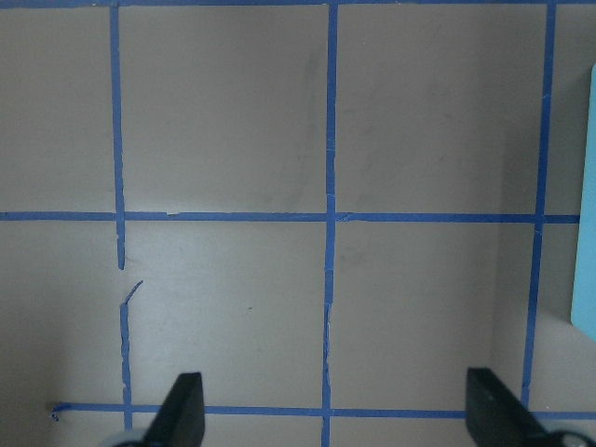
| the surface at (520, 142) depth from viewpoint | 48.7 cm |
| Euclidean the surface at (239, 281)–the surface at (390, 410) | 24.2 cm |
| camera depth of the surface at (72, 247) | 51.6 cm |
